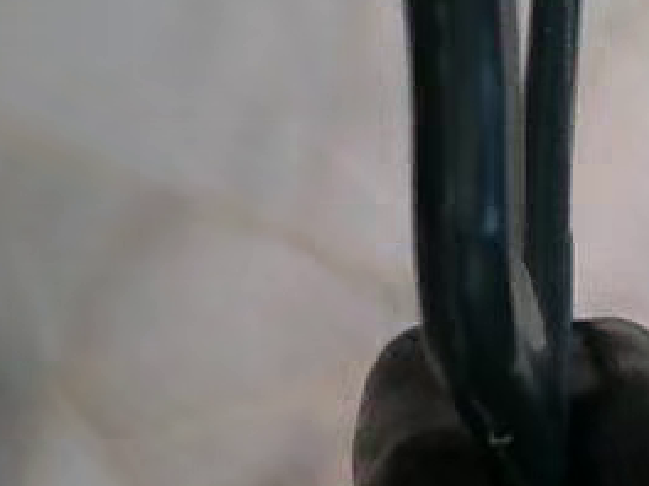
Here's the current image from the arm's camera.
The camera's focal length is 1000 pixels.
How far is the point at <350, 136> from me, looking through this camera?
The distance between the lens and the point at <350, 136> is 648 millimetres.
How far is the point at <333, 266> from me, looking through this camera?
In this image, the depth of the point at <333, 266> is roughly 640 millimetres.
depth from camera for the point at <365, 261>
The camera sees the point at <365, 261> at a depth of 636 millimetres.
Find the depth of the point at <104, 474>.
The point at <104, 474> lies at roughly 639 millimetres from the camera.
